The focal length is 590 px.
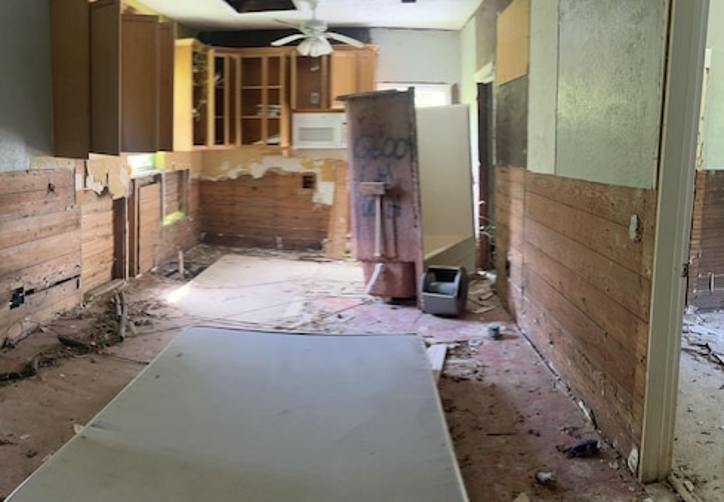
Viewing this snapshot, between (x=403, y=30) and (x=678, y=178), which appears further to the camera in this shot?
(x=403, y=30)

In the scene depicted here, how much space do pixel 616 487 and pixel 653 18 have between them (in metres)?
1.93

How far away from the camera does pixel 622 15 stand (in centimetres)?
264

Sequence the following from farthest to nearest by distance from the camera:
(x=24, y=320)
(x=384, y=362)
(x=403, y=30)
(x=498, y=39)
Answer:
(x=403, y=30)
(x=498, y=39)
(x=24, y=320)
(x=384, y=362)

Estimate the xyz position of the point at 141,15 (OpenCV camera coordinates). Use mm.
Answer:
(-1847, -1971, 4835)

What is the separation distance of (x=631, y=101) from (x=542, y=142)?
4.15 feet

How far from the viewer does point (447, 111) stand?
636 centimetres

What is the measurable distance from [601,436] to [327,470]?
1.46 meters

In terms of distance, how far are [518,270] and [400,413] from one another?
87.1 inches

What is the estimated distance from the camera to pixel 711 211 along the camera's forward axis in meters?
4.88

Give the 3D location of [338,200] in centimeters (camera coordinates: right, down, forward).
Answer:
(-30, -64, 748)

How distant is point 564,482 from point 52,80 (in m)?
4.35

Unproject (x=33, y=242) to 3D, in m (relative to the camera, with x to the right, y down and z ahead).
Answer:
(-2.41, -0.07, 4.25)

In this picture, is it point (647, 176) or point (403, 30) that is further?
point (403, 30)

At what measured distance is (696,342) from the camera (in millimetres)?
4213

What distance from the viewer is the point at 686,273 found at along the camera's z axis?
243 cm

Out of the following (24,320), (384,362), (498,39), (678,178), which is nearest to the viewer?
(678,178)

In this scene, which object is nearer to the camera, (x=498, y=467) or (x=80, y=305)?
(x=498, y=467)

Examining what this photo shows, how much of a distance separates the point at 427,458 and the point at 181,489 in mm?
940

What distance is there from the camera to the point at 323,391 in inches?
117

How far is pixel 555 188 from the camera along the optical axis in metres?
3.60

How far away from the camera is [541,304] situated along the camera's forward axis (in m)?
3.99

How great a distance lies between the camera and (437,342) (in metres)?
4.28
